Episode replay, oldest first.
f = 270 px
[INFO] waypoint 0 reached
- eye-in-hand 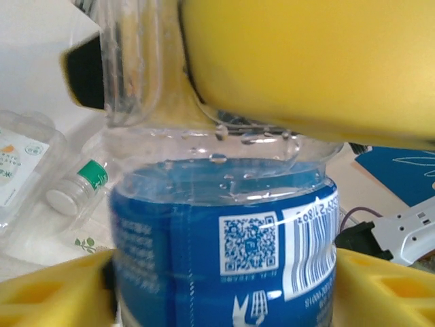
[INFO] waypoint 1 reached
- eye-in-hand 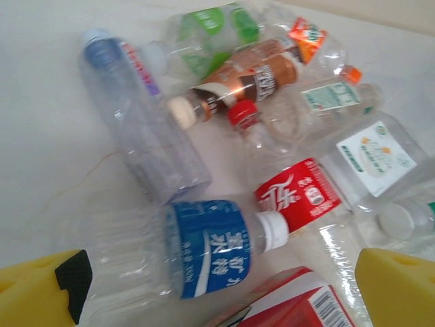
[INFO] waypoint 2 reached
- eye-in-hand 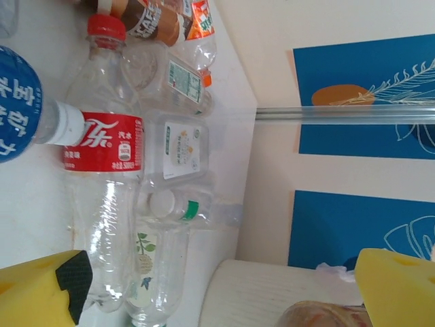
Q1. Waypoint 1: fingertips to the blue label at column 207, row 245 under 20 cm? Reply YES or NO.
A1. YES

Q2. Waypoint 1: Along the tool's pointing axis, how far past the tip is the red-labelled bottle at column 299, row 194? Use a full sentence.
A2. The approach depth from the fingertips to the red-labelled bottle at column 299, row 194 is about 11.1 cm.

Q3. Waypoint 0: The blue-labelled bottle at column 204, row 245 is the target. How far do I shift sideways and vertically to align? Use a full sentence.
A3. You point straight at the blue-labelled bottle at column 204, row 245 after moving 0.4 cm to the left and 3.1 cm up.

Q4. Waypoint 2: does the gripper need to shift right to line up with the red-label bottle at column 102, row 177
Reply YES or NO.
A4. NO

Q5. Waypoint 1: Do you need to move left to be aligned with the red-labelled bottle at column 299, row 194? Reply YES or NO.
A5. NO

